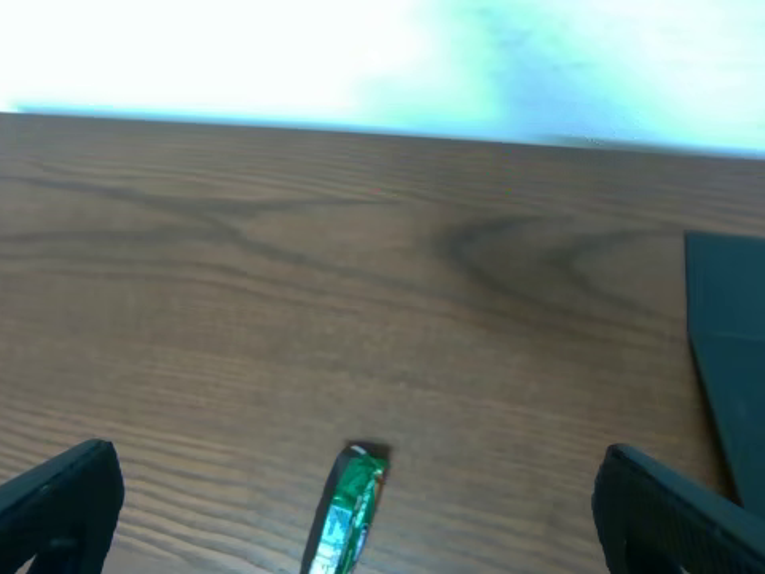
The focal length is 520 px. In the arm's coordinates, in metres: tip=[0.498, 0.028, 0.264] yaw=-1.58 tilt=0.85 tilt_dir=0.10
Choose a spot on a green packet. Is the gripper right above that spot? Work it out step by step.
Green packet: pixel (346, 504)
Spot straight below the gripper: (401, 492)
Error right in the picture: about -0.033 m
Error up in the picture: about -0.008 m
Picture right, in the arm's axes = (cos(yaw), sin(yaw)) = (cos(-1.58), sin(-1.58)) = (-0.009, -1.000)
Picture up, in the arm's axes = (-sin(yaw), cos(yaw)) = (1.000, -0.009)
Move = error right * picture right + error up * picture up = -0.033 * (-0.009, -1.000) + (-0.008) * (1.000, -0.009) = (-0.008, 0.033) m
Target = tip + move = (0.498, 0.028) + (-0.008, 0.033) = (0.490, 0.061) m
Distance to move = sqrt((-0.008)^2 + 0.033^2) = 0.034 m
Lined up (within 0.02 m)? 0.034 >= 0.02, so no
